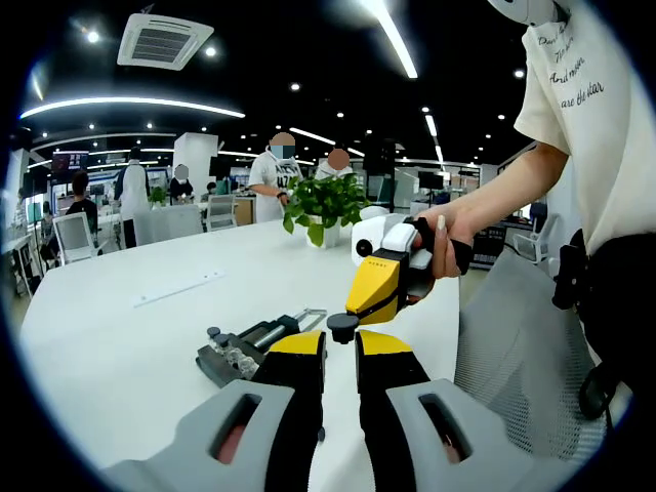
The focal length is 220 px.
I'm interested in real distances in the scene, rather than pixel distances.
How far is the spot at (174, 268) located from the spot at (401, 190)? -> Roughly 503 cm.
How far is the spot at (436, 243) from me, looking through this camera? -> Roughly 22 cm.
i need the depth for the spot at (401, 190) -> Roughly 495 cm.
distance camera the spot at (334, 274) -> Roughly 62 cm.
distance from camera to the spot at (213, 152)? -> Roughly 399 cm.
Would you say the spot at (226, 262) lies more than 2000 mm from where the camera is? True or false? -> False.
